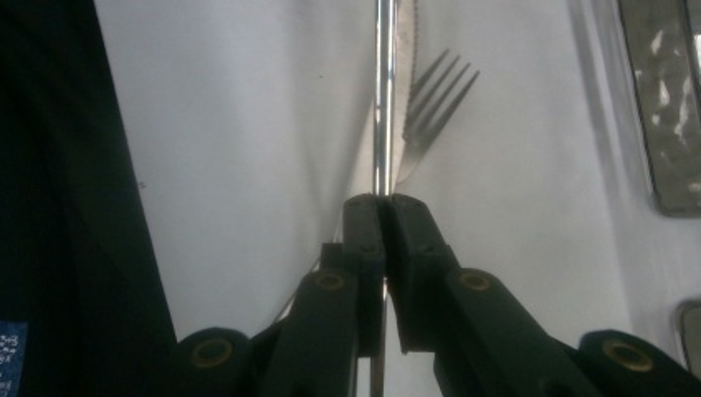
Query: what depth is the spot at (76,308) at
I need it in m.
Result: Roughly 0.202 metres.
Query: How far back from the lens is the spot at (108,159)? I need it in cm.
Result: Roughly 20.6 centimetres.
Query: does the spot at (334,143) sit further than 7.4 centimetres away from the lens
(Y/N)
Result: Y.
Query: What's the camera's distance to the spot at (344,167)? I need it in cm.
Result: Roughly 16.9 centimetres.
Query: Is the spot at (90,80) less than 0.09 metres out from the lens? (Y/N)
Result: N.
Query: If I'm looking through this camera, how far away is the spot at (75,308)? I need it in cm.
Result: Roughly 20.1 centimetres.
